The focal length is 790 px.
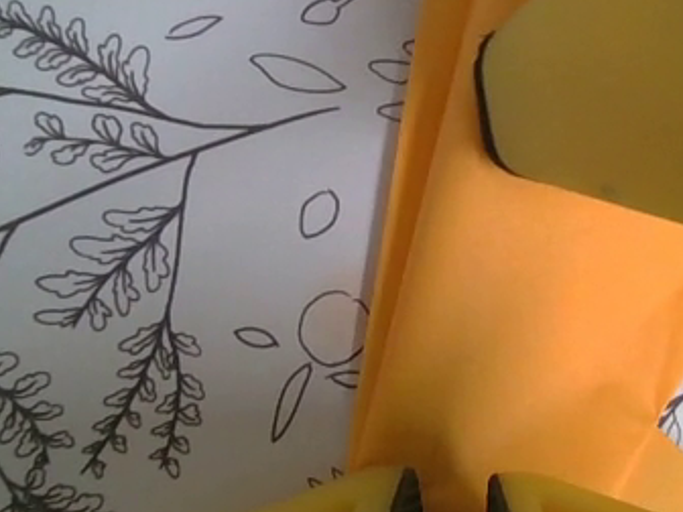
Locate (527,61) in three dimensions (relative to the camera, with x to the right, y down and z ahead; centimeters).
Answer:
(1.9, -2.0, 8.0)

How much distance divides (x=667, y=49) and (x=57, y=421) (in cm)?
7.1

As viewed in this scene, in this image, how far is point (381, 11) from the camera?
3.98 inches

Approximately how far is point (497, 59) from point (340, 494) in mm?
49

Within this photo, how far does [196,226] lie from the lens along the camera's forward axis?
93 millimetres

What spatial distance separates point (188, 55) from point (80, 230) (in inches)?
0.92

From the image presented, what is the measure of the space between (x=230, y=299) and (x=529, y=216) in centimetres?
3.8

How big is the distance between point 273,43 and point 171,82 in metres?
0.013

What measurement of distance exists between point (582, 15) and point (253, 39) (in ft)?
0.137

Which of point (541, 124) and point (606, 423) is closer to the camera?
point (541, 124)

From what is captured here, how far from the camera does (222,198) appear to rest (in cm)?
9.4

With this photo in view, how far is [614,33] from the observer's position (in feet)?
0.221

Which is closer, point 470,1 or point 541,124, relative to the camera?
point 541,124

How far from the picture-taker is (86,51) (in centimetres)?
9.1

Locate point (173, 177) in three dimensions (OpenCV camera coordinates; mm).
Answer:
(-19, -9, 93)

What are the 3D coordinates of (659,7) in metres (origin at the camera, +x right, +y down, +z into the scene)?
(0.026, -0.021, 0.062)

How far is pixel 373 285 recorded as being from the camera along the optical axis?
0.098 m

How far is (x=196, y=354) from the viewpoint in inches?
3.64

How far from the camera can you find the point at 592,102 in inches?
2.83

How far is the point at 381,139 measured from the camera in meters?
0.100
